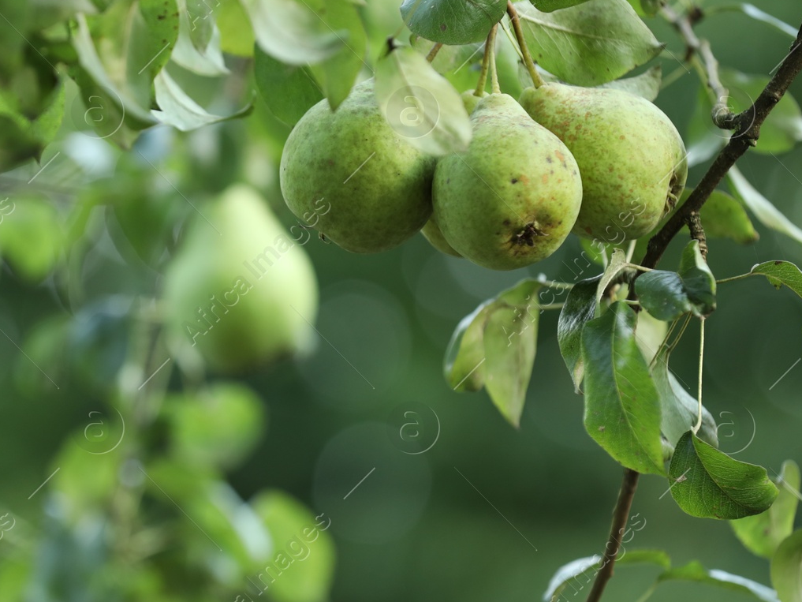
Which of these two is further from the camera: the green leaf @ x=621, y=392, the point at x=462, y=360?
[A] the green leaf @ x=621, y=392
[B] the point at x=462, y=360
B
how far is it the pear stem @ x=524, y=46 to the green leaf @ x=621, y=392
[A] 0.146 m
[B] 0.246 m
A
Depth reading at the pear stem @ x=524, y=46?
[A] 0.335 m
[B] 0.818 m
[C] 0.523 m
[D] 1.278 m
C
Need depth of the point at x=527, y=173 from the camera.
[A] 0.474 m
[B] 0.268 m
A
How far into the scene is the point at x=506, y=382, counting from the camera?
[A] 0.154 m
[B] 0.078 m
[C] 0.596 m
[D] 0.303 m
C
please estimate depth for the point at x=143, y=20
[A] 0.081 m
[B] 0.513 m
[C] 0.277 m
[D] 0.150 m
B
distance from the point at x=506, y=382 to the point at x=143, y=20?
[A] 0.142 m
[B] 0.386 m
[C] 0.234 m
C
